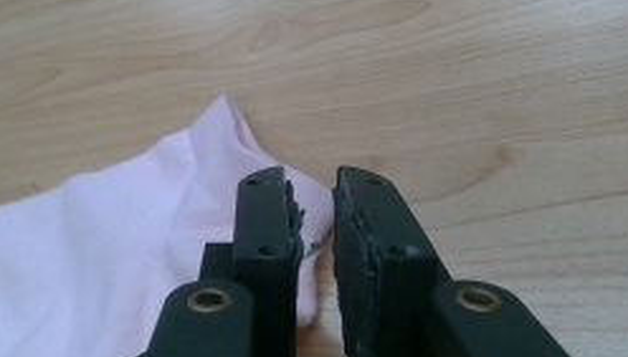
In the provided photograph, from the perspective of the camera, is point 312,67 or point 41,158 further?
point 41,158

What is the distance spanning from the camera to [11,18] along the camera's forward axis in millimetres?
288

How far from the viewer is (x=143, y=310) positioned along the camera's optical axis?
0.506 feet

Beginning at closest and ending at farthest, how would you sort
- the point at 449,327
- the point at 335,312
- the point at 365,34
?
the point at 449,327, the point at 335,312, the point at 365,34

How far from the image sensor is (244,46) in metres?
0.204

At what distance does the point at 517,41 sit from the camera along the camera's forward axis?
0.161m

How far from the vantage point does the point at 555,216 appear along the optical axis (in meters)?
0.133

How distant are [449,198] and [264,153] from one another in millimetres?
59

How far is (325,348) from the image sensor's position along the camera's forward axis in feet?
0.446

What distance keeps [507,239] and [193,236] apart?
0.085 meters

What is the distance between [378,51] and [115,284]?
0.109 metres

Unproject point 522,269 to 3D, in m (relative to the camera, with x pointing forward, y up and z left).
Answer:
(0.129, -0.021, -0.047)

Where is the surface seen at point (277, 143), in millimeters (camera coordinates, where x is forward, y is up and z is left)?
(175, 11, 12)

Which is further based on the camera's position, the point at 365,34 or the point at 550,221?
the point at 365,34

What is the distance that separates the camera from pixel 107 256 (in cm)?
16.7

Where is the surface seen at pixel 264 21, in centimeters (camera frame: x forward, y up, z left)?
(20.7, 5.9, 1.9)

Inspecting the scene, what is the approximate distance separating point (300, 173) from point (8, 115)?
0.523ft

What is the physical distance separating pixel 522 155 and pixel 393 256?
0.273ft

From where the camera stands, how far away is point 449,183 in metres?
0.147

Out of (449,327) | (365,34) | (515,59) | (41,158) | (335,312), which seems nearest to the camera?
(449,327)

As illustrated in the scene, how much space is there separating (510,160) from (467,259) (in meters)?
0.029

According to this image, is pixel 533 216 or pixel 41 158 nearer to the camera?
pixel 533 216

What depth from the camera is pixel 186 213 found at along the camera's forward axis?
0.540 feet
